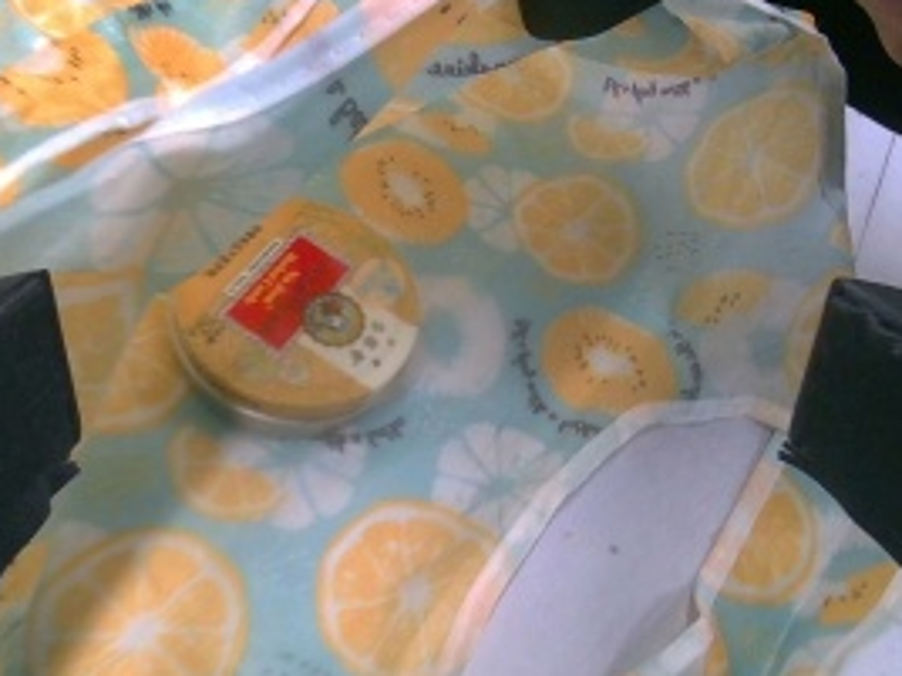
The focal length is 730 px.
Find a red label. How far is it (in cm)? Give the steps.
Location: (297, 311)
Opposite edges: (264, 271), (308, 308)
Size in the image = √((308 - 264)² + (308 - 271)²) = 57 px
Actual size ≈ 1.6 cm
Depth = focal length × actual size / size in the image = 730 × 1.6 / 57 = 20.5 cm
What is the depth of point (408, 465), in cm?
21.4
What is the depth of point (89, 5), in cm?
26.8
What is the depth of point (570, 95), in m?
0.292
